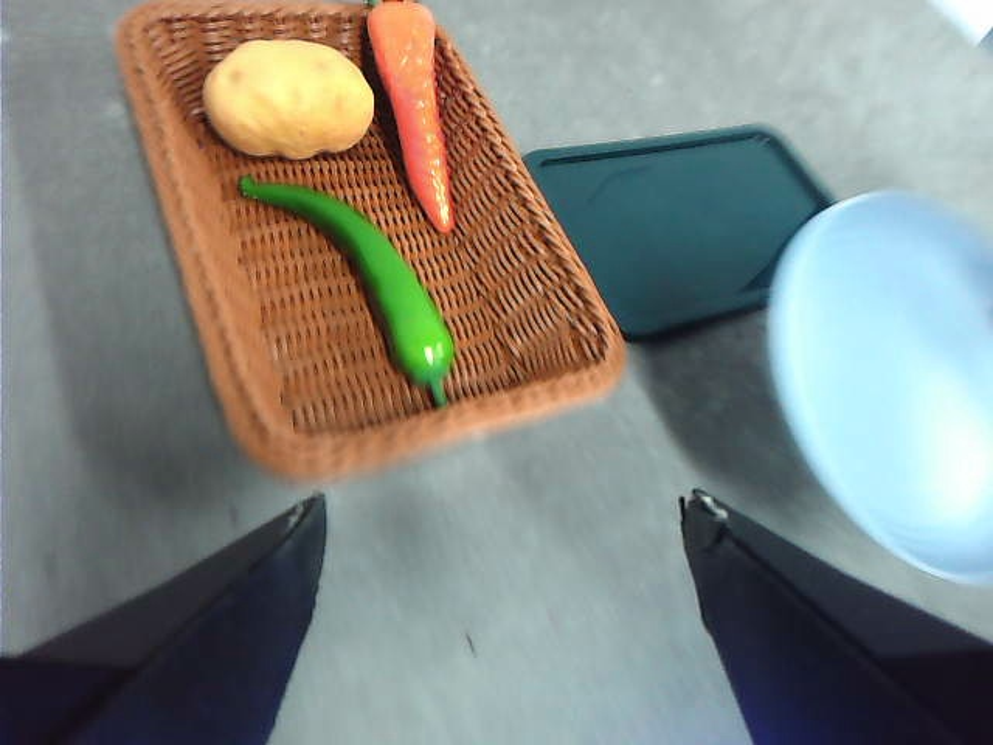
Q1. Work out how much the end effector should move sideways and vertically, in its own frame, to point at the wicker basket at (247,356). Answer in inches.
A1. 4.4 inches to the left, 1.1 inches down

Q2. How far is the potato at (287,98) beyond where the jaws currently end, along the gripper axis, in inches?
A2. 11.6 inches

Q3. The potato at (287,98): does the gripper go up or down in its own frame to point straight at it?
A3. up

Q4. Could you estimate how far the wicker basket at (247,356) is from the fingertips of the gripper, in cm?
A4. 20.7 centimeters

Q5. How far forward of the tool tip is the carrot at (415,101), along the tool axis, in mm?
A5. 334 millimeters

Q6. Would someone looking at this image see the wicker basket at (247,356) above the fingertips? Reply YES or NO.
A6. YES

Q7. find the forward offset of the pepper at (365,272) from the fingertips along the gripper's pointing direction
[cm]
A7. 25.3 centimeters

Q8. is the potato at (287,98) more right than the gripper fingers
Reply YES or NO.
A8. NO

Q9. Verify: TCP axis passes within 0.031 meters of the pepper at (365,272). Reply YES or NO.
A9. NO

